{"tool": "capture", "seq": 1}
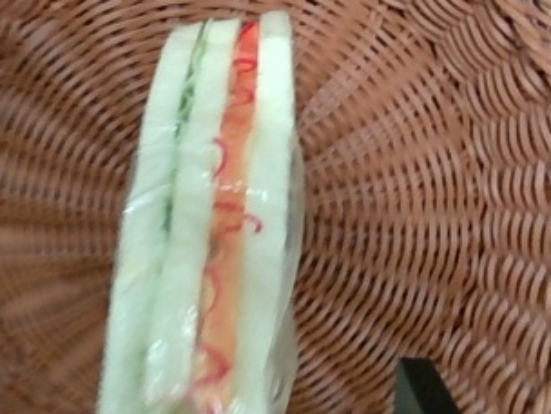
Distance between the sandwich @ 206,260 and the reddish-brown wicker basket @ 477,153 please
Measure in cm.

12.8

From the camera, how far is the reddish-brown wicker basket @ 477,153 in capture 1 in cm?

27.5

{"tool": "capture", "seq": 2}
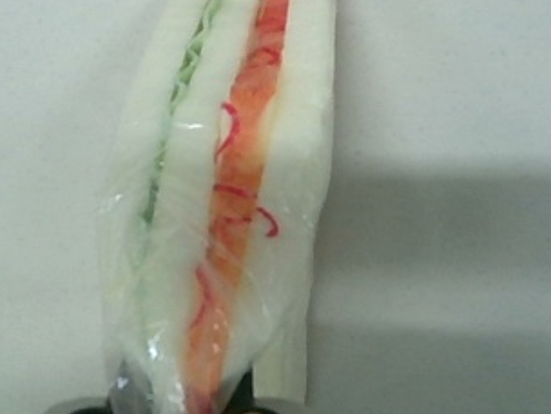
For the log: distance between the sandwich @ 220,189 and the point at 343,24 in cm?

8.9

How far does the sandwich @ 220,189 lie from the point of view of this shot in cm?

14.3

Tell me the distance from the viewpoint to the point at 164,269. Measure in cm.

13.4

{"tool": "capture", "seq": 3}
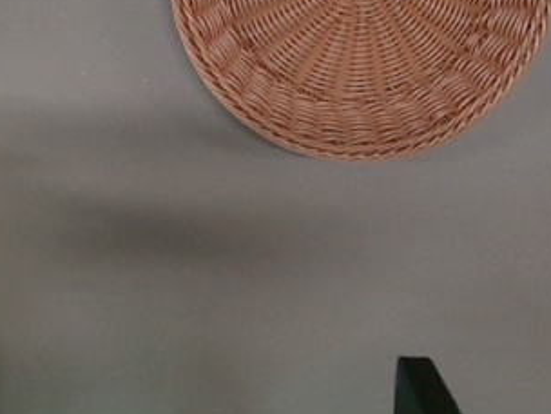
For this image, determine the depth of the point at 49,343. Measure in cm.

67.2

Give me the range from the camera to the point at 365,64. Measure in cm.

57.7

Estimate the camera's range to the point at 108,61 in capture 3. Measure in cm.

58.4

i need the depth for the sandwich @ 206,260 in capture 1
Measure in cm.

20.1

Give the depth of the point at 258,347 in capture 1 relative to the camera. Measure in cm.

19.7

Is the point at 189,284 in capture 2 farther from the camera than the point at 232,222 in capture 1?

No.

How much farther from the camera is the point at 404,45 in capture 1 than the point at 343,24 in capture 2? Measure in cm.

6.4

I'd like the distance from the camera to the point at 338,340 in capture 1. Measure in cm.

30.2

